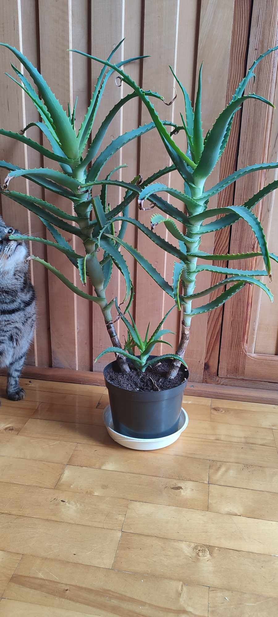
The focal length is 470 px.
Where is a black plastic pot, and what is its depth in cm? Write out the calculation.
Location: (145, 409)
Endpoints: (110, 405), (179, 413)
Size in pixels = sqrt((179 - 110)**2 + (413 - 405)**2) = 69 px
Real size ~ 16.2 cm
Distance from the camera = focal length * real size / size in pixels = 470 * 16.2 / 69 = 110.3 cm
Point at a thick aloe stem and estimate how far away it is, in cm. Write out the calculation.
Location: (187, 290)
Endpoints: (174, 377), (198, 188)
Size in pixels = sqrt((198 - 174)**2 + (377 - 188)**2) = 191 px
Real size ~ 41.7 cm
Distance from the camera = focal length * real size / size in pixels = 470 * 41.7 / 191 = 102.6 cm
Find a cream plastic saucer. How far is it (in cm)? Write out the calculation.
Location: (144, 441)
Endpoints: (108, 432), (179, 435)
Size in pixels = sqrt((179 - 108)**2 + (435 - 432)**2) = 71 px
Real size ~ 16.8 cm
Distance from the camera = focal length * real size / size in pixels = 470 * 16.8 / 71 = 111.2 cm
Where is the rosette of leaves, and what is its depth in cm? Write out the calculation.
Location: (142, 343)
Endpoints: (108, 347), (184, 362)
Size in pixels = sqrt((184 - 108)**2 + (362 - 347)**2) = 77 px
Real size ~ 18.4 cm
Distance from the camera = focal length * real size / size in pixels = 470 * 18.4 / 77 = 112.3 cm
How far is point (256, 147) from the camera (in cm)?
118.8
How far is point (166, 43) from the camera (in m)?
1.156
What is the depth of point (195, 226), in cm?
97.2
